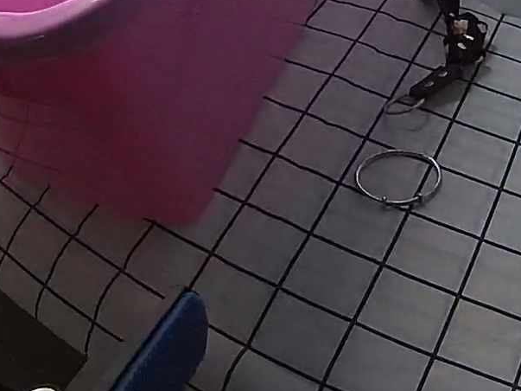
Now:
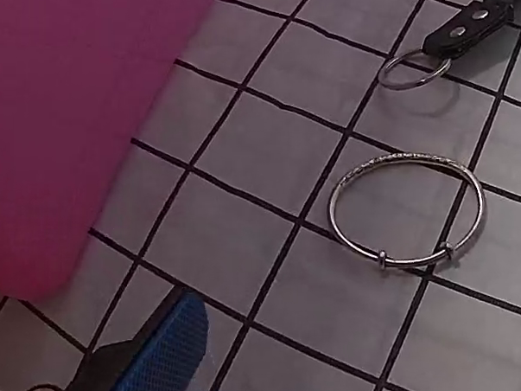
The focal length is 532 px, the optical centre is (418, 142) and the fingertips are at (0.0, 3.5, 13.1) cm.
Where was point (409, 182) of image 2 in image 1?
[399, 164]
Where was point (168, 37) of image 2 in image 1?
[259, 83]
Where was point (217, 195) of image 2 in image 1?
[291, 169]
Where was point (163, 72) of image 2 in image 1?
[257, 103]
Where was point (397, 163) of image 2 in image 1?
[393, 155]
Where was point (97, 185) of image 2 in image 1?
[222, 161]
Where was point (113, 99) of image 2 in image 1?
[237, 113]
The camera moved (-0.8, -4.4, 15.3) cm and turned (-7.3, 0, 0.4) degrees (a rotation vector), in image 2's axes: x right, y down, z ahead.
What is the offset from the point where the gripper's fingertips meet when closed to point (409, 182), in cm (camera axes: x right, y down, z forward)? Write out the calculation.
In image 1: (399, 164)
Lens distortion: small
Without the rotation = (399, 164) rotated by (7.3, 0, -0.4) degrees = (399, 96)
Disparity in y = 96 - 182 = -86 px
Pixels from centre = 96 - 142 = -46 px
Depth = (focal length · move down - pixels from centre · move ahead) / disparity = (532 · (-4.4) - (-46) · 15.3) / (-86) = (-2340.8 - (-703.8)) / (-86) = -1637 / (-86) = 19.0 cm
Right of the camera = (x - centre x) · depth / focal length = (409 - 418) · 19.0 / 532 = -0.3 cm
Down from the camera = (y - centre y) · depth / focal length = (182 - 142) · 19.0 / 532 = 1.4 cm
From the fingertips = (right, down, depth) - fingertips = (-0.3, 1.4, 19.0) - (0.0, 3.5, 13.1) = (-0.3, -2.1, 5.9) cm
Between the fingers? no
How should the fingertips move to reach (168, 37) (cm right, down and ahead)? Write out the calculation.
In image 1: (259, 83)
Lens distortion: too large to triangulate
Depth ≈ 18.8 cm
Right of the camera ≈ -9.7 cm
Down from the camera ≈ -4.1 cm
From the fingertips = (right, down, depth) - fingertips = (-9.7, -4.1, 18.8) - (0.0, 3.5, 13.1) = (-9.7, -7.6, 5.7) cm
Between the fingers? no
